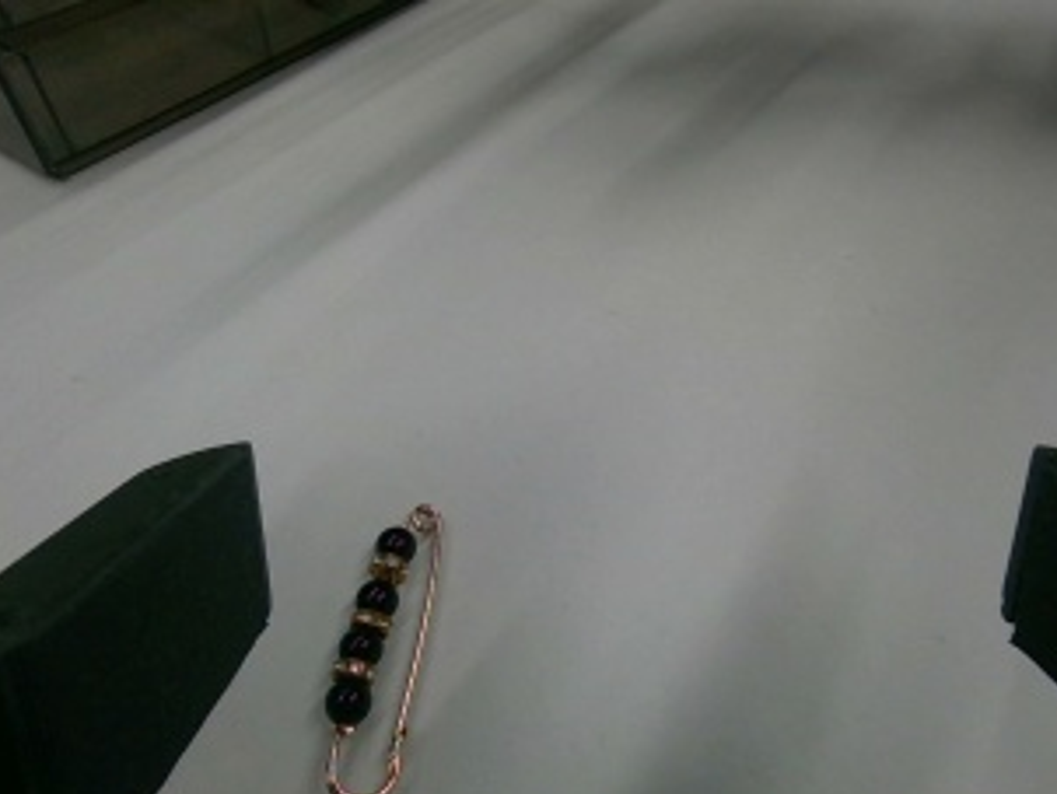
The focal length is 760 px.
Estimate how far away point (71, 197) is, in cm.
20.8
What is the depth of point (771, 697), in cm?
13.7
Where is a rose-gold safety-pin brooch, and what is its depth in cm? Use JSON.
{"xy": [348, 701], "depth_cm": 12.6}
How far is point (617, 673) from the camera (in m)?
0.137
